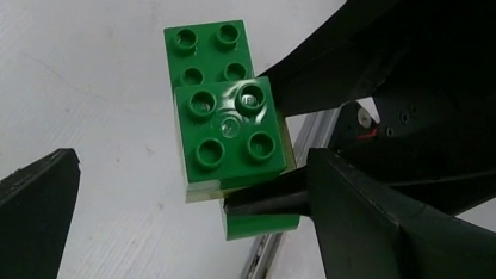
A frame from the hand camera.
The TCP must translate sideways to align with the longer dark green lego at (208, 53), by 0.006 metres right.
The remaining forward travel before the fingers are even with the longer dark green lego at (208, 53) is 0.045 metres.
